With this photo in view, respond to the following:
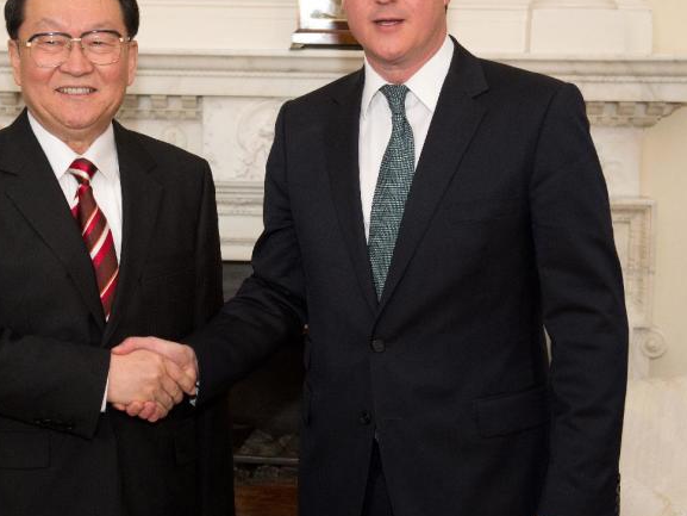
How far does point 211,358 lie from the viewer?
202cm

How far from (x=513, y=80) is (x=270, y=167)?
477 millimetres

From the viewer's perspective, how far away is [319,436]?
6.26 feet

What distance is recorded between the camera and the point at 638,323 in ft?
11.7

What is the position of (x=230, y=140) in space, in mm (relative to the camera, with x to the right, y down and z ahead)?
(-353, -368, 3521)

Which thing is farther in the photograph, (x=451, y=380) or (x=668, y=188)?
(x=668, y=188)

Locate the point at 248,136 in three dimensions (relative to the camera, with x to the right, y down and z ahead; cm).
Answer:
(-30, -38, 352)

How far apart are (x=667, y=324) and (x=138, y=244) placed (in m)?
2.19

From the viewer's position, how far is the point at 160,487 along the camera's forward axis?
1933mm

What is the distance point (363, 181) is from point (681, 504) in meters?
1.38

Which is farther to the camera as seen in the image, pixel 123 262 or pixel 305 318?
pixel 305 318

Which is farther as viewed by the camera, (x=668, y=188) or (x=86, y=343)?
(x=668, y=188)

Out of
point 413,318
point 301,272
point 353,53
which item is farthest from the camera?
point 353,53

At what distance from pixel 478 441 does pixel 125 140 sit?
0.84m

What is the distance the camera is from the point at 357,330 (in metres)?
1.84

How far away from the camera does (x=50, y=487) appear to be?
6.08 ft

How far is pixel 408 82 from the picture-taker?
6.27 feet

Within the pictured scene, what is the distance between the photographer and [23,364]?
1.80m

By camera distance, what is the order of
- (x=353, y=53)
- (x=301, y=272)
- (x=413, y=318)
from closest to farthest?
(x=413, y=318), (x=301, y=272), (x=353, y=53)

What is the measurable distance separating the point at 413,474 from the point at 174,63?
6.36 feet

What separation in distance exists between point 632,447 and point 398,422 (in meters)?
1.21

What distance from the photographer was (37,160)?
1.94 metres

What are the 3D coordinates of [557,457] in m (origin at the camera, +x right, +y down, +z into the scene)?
(0.33, 0.31, 1.77)
